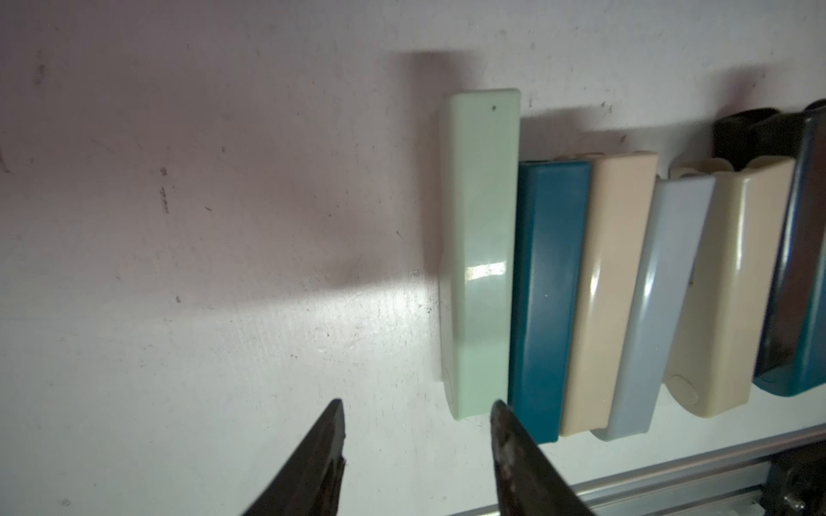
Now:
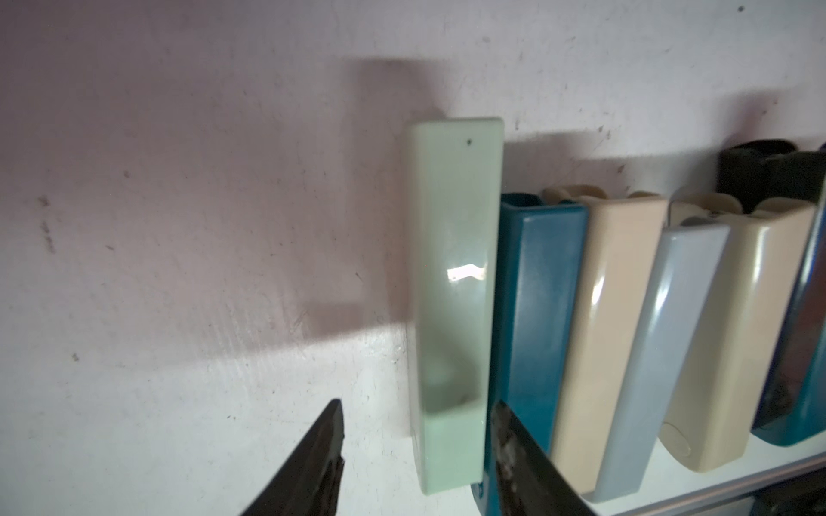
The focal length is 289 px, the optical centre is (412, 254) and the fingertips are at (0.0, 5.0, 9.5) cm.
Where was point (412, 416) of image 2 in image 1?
[443, 362]
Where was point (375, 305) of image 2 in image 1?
[412, 260]
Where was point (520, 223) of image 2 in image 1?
[535, 176]
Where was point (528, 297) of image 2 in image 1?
[542, 242]
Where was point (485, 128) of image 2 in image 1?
[507, 96]
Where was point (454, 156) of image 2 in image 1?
[482, 120]
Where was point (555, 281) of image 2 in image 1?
[565, 228]
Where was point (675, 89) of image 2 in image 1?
[669, 67]
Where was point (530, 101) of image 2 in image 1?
[541, 82]
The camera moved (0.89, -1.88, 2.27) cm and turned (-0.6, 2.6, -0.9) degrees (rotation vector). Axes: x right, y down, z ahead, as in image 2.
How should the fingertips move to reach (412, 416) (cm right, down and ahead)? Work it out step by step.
In image 1: (443, 362)
Lens distortion: small
With the camera's turn undone = (443, 362) rotated by (0.6, -2.6, 0.9) degrees = (428, 359)
Parallax in y = 359 - 416 = -57 px
Pixels from centre = 359 - 254 = 105 px
Depth = (focal length × move down - pixels from centre × move ahead) / parallax = (289 × (-1.88) - 105 × 2.27) / (-57) = (-543.32 - 238.35) / (-57) = -781.67 / (-57) = 13.7 cm
Right of the camera ≈ 0.0 cm
Down from the camera ≈ 7.2 cm
Offset = (right, down, depth) - fingertips = (0.0, 7.2, 13.7) - (0.0, 5.0, 9.5) = (0.0, 2.2, 4.2) cm
Would the fingertips close on that exact spot? no
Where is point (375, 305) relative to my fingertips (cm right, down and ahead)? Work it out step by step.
In image 1: (412, 260)
Lens distortion: small
With the camera's turn undone = (412, 260) rotated by (0.6, -2.6, 0.9) degrees = (399, 257)
Parallax in y = 257 - 305 = -48 px
Pixels from centre = 257 - 254 = 3 px
Depth = (focal length × move down - pixels from centre × move ahead) / parallax = (289 × (-1.88) - 3 × 2.27) / (-48) = (-543.32 - 6.81) / (-48) = -550.13 / (-48) = 11.5 cm
Right of the camera = (x - centre x) × depth / focal length = (375 - 412) × 11.5 / 289 = -1.5 cm
Down from the camera = (y - centre y) × depth / focal length = (305 - 254) × 11.5 / 289 = 2.0 cm
Offset = (right, down, depth) - fingertips = (-1.5, 2.0, 11.5) - (0.0, 5.0, 9.5) = (-1.5, -3.0, 2.0) cm
Would the fingertips close on that exact spot? no
